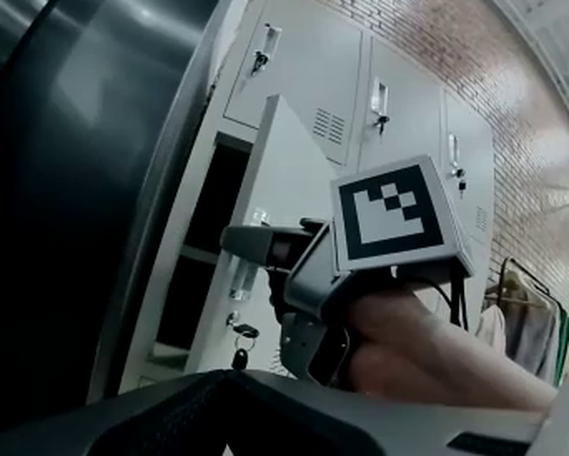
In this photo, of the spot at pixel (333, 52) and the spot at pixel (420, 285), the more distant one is the spot at pixel (333, 52).
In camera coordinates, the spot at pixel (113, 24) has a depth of 20.3 centimetres.
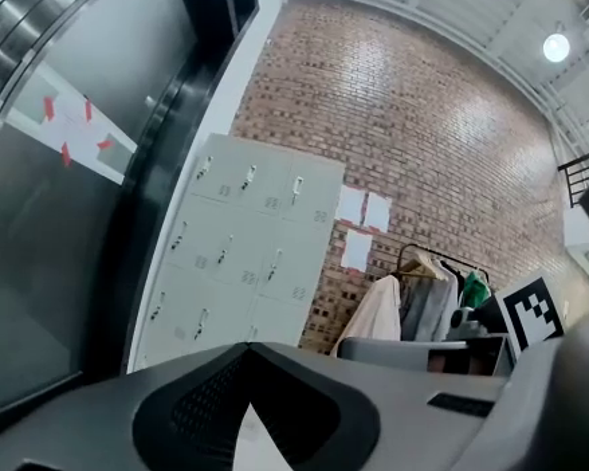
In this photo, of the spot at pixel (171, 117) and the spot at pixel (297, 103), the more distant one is the spot at pixel (297, 103).
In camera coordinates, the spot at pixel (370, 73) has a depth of 199.7 centimetres.
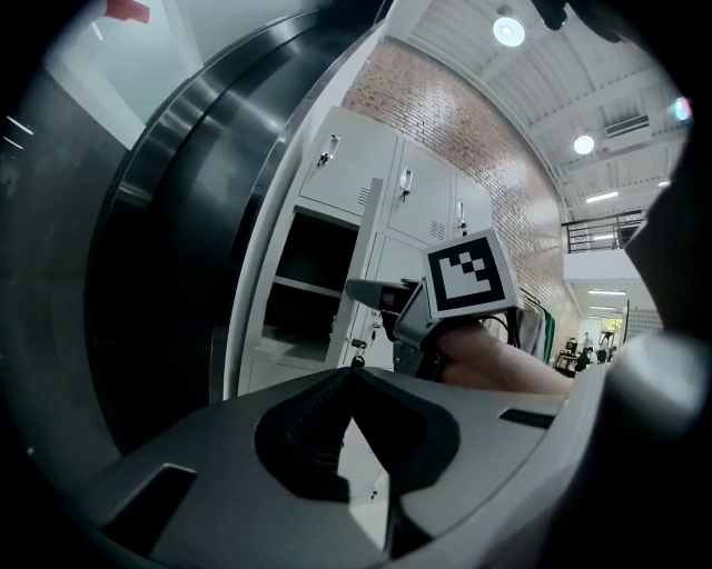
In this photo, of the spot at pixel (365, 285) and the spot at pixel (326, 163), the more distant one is the spot at pixel (326, 163).
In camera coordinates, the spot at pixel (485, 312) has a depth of 10.6 centimetres.
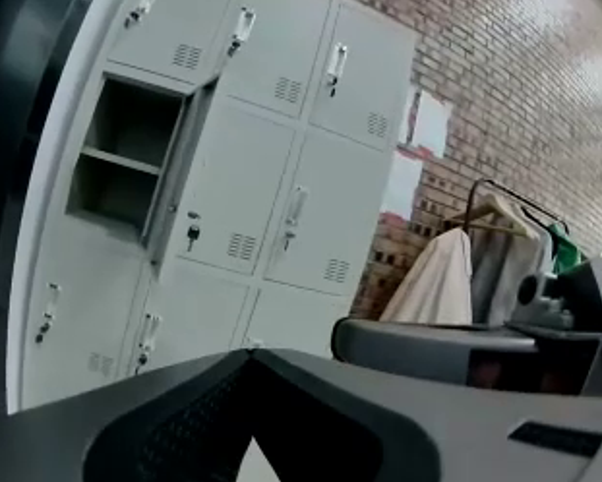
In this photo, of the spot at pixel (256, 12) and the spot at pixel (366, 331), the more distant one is the spot at pixel (256, 12).
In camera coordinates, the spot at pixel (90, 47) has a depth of 53.0 centimetres.
